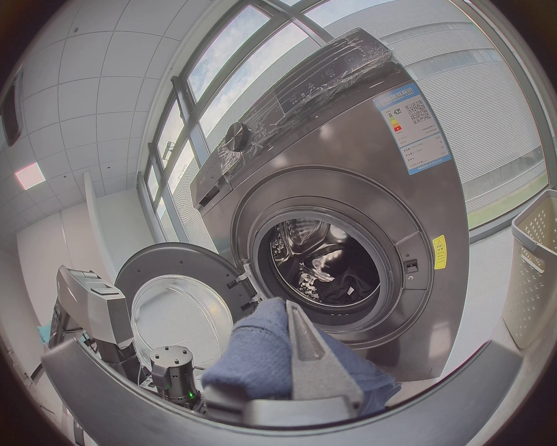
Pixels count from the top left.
Query: Now find how far the surface at (304, 168) is from the surface at (378, 149). [inches] Format: JSON
Result: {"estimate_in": 4.4}
Query: Please tell me the depth of the surface at (378, 149) as seen from the camera. [inches] Format: JSON
Result: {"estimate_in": 6.4}
Query: Is the surface at (304, 168) in front of the surface at (208, 320), as seen from the camera? Format: JSON
Result: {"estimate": true}
